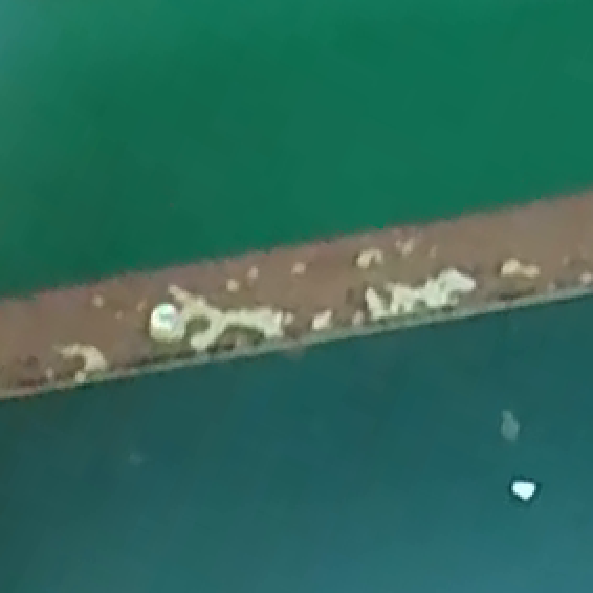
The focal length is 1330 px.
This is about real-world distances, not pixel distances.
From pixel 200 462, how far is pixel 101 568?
50mm

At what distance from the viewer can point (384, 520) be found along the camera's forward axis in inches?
18.12

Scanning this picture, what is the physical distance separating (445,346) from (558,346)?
42 millimetres

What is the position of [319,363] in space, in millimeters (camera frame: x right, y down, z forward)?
(9, 25, 489)

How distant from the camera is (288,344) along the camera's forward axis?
1.620 feet

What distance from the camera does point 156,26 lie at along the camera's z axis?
2.135ft

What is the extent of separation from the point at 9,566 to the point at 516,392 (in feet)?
0.62

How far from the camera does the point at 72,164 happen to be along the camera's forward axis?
658 mm

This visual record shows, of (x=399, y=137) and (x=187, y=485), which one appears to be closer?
(x=187, y=485)

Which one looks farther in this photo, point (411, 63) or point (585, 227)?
point (411, 63)

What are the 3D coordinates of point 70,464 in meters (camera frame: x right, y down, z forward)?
(-0.081, 0.060, 0.478)

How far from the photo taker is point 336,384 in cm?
48.5

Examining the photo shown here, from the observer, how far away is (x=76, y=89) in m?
0.65

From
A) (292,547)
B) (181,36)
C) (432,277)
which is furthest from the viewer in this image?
(181,36)

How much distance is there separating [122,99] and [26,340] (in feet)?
0.64

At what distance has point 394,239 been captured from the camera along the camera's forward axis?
1.697 feet

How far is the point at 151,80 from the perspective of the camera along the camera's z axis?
25.90 inches

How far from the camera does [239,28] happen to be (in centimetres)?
65.6

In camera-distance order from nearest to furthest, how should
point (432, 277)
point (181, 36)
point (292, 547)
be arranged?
point (292, 547)
point (432, 277)
point (181, 36)

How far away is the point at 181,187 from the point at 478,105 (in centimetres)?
15.5

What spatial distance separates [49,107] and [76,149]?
2.4cm

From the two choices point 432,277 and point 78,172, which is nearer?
point 432,277

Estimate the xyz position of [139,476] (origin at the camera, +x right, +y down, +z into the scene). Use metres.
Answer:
(-0.055, 0.064, 0.473)
